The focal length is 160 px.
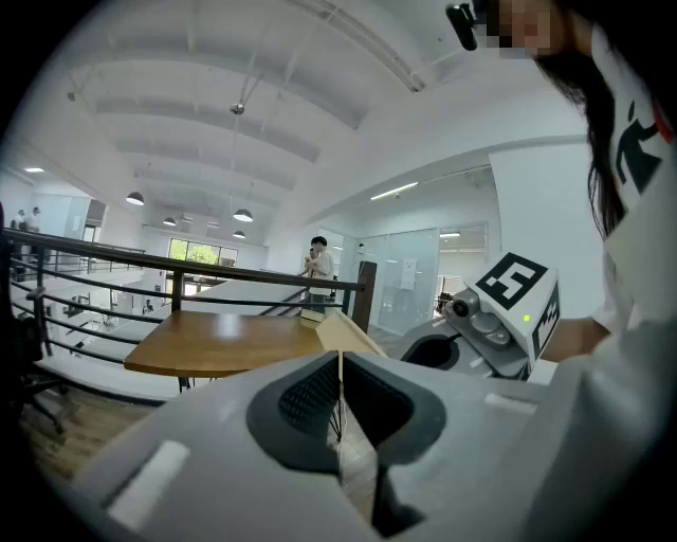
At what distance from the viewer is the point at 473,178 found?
2135 millimetres

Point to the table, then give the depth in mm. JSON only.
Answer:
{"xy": [213, 344], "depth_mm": 480}

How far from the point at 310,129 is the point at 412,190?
2425 mm

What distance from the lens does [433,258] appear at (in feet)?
9.401

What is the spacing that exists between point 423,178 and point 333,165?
5.699ft

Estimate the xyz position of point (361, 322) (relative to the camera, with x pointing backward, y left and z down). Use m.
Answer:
(-1.708, -0.234, 0.559)

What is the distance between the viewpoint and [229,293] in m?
2.069

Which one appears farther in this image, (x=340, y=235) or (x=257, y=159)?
(x=340, y=235)

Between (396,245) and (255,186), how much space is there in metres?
4.242

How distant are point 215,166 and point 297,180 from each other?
2.276 meters

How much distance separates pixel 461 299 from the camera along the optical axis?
0.425ft

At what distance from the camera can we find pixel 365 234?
4291 mm

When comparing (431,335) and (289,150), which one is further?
(289,150)

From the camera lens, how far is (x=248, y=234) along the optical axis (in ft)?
19.704

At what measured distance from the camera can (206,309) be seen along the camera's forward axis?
5.913 ft

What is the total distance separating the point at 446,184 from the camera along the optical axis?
8.552 feet

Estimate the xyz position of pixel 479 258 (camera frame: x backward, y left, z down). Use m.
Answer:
(-3.177, -3.428, -0.321)

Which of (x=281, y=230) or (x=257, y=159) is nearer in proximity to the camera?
(x=257, y=159)
